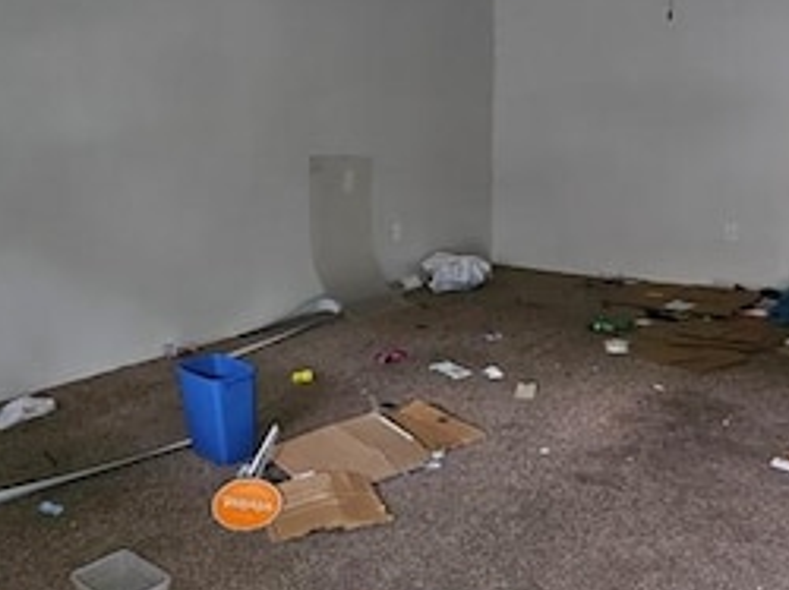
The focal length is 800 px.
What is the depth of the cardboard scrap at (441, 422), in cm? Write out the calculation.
Edge pixels: (396, 406), (468, 446)
Actual span: about 33.4 cm
Span in the image = sqrt((468 - 396)^2 + (446 - 406)^2) = 82 px
Depth = focal length * actual span / span in the image = 800 * 33.4 / 82 = 325.9 cm
